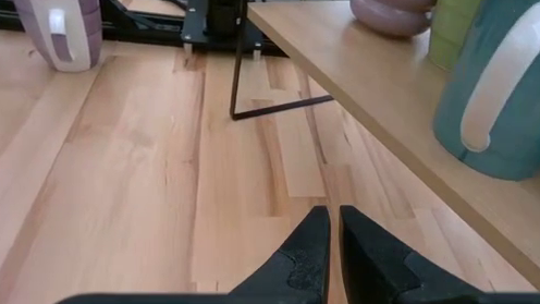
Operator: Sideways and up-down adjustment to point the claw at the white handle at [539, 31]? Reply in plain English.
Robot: In the wrist camera view, aligning the jaws with the white handle at [539, 31] takes a move of 88 mm to the right and 54 mm up.
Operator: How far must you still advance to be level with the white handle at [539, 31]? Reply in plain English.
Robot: The fingertips would come level with the white handle at [539, 31] after a forward move of 59 mm.
